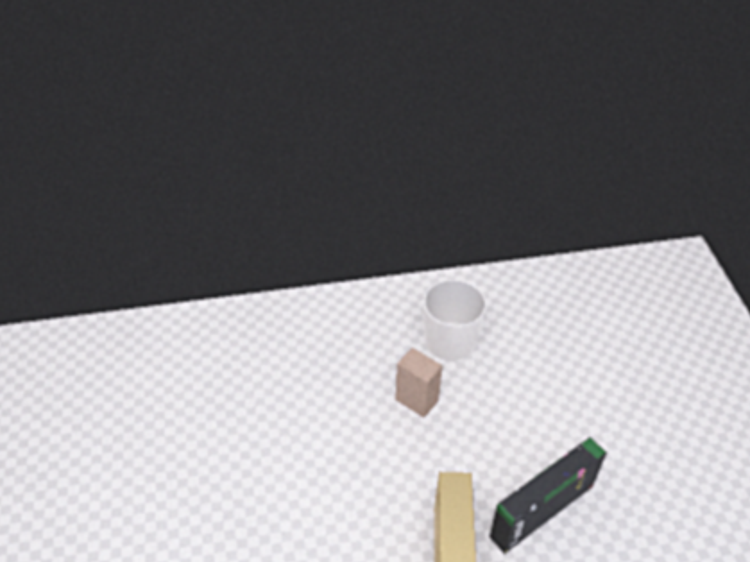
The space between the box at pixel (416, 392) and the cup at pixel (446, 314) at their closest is 3.8 cm.
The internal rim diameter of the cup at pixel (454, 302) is 5.8 cm.
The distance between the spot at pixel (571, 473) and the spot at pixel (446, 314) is 23.3 cm.
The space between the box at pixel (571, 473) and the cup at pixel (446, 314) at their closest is 15.3 cm.
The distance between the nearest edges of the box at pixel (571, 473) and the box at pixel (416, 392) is 12.6 cm.
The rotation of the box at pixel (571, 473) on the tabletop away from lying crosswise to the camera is 37°.
